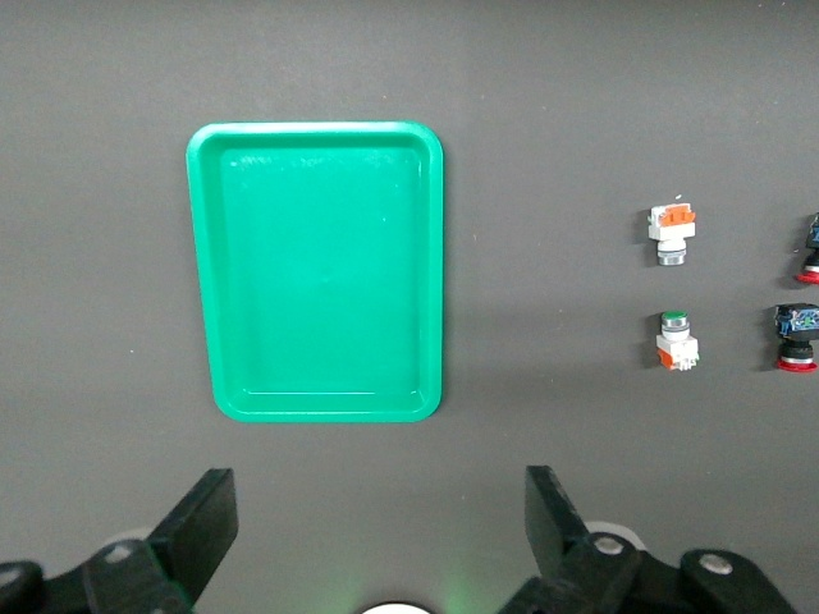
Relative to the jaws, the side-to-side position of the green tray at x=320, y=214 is 9.2 centimeters left.
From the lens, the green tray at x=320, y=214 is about 54.6 centimeters away.
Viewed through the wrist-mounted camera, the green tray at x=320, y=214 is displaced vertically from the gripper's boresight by 13.6 centimeters up.
